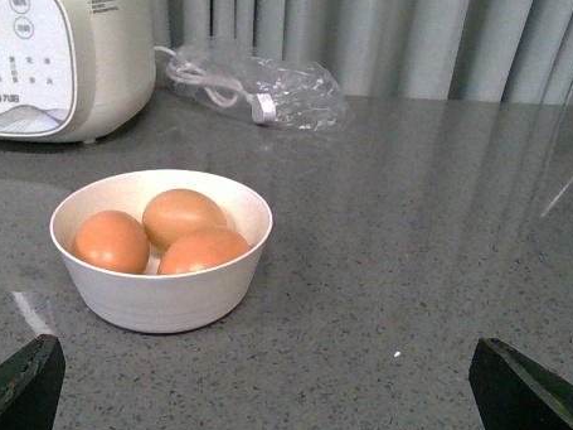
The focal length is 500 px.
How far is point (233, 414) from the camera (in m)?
0.22
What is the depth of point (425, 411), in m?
0.22
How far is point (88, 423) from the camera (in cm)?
21.1
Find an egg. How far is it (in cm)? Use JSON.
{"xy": [111, 241], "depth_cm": 25.9}
